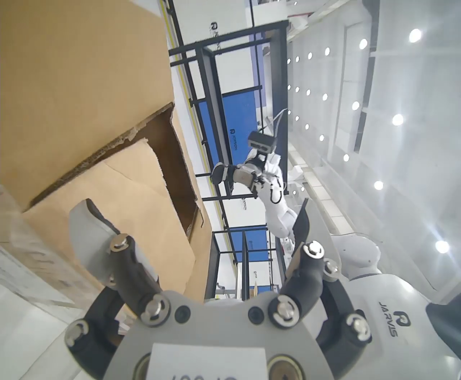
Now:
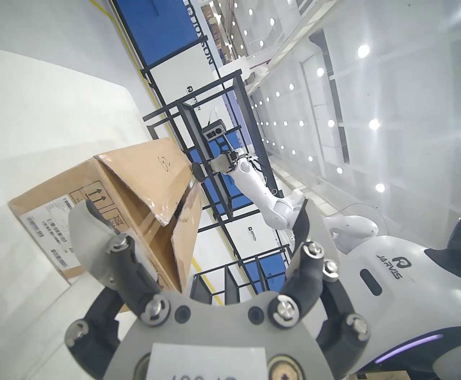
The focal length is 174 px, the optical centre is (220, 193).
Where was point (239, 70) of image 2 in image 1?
[284, 22]
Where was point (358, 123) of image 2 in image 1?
[382, 114]
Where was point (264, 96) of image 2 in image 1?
[295, 55]
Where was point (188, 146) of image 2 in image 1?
[198, 97]
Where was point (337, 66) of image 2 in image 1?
[382, 43]
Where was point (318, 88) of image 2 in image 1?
[355, 61]
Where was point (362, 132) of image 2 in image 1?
[383, 124]
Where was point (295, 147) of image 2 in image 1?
[310, 122]
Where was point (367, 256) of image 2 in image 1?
[367, 297]
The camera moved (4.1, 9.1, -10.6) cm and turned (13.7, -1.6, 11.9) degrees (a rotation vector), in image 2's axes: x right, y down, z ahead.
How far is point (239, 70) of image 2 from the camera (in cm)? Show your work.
Match in image 1: (284, 22)
Lens distortion: too large to triangulate
Estimated depth ≈ 82.3 cm
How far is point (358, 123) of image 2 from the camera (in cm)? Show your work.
Match in image 1: (382, 114)
Lens distortion: too large to triangulate
Estimated depth ≈ 377.6 cm
